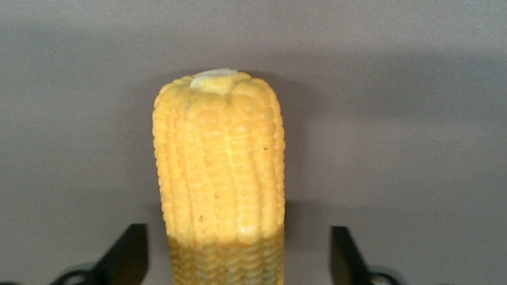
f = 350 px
The gripper-frame move from the fingertips to the corn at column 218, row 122 is 0.2 inches left, 2.4 inches up and 1.5 inches back.
